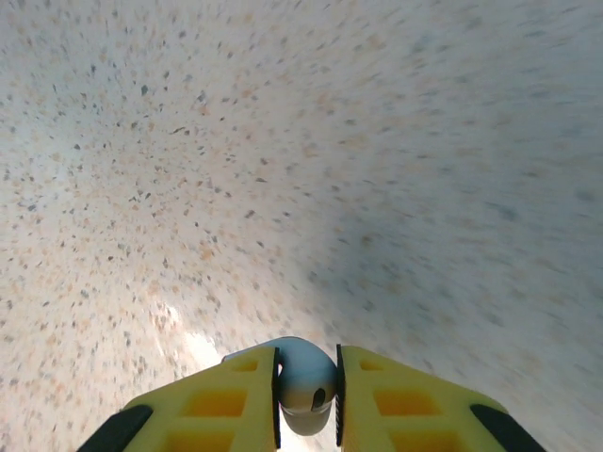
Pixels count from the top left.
A string stretched from the spot at pixel (141, 158) to the spot at pixel (50, 231) would measure 5 cm.
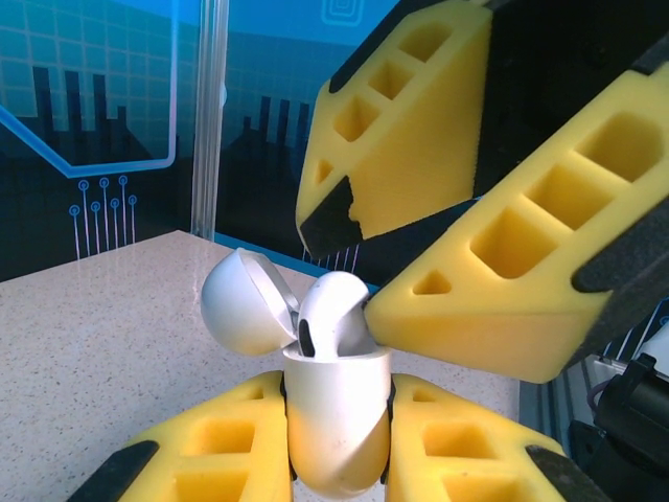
A string stretched from the spot at pixel (602, 28) to the spot at pixel (44, 140) would measure 70 cm.
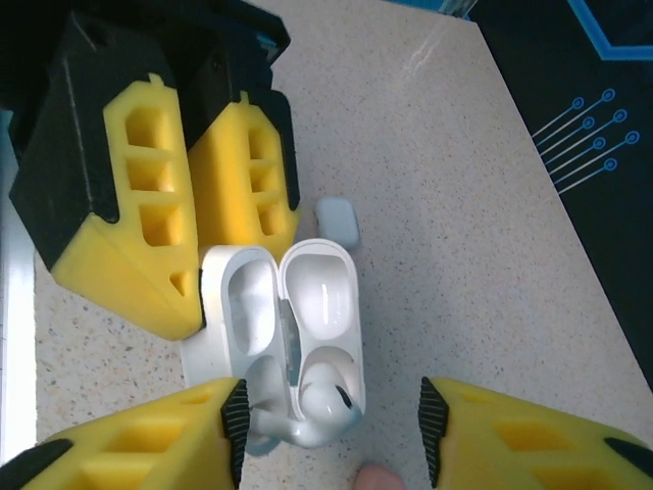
A string stretched from the spot at pixel (582, 342) to the spot at pixel (348, 181) would measure 38 cm.
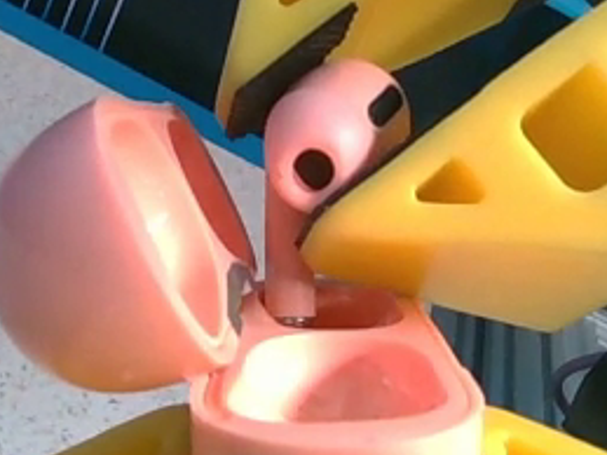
A string stretched from the spot at pixel (165, 64) to the spot at pixel (308, 19) would measure 67 cm.
